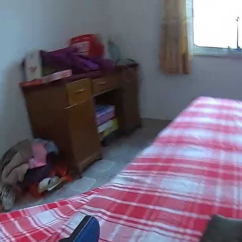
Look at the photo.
| 3D distance between the wooden desk at [82, 119] and the point at [212, 112] | 95cm |
| depth to the wooden desk at [82, 119] | 154cm |
| depth reading for the point at [27, 46] | 157cm |
